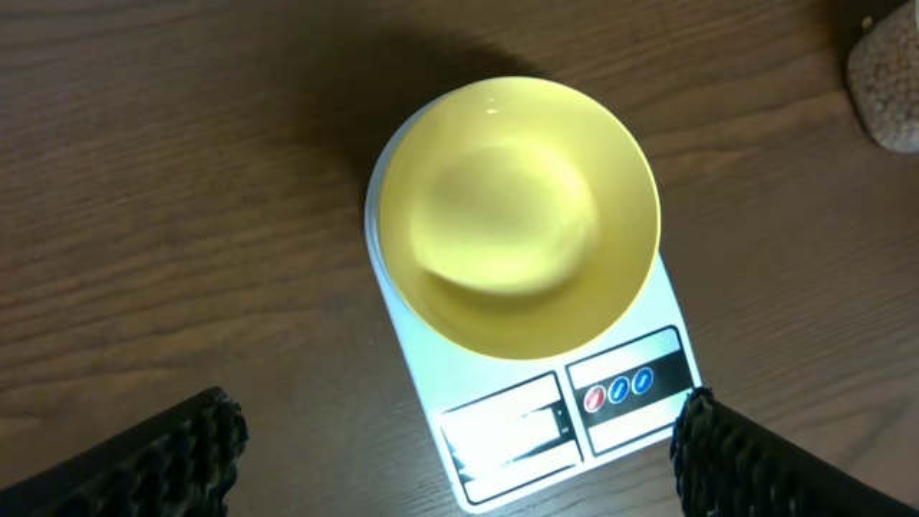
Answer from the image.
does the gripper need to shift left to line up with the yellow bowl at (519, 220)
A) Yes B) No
B)
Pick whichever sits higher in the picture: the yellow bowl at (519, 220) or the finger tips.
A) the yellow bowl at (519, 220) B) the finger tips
A)
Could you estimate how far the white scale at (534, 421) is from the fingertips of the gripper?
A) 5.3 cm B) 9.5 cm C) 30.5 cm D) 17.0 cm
D)
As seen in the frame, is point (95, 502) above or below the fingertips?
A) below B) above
A)
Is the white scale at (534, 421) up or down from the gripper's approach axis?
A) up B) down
B)
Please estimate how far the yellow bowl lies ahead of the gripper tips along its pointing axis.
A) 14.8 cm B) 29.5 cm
A)
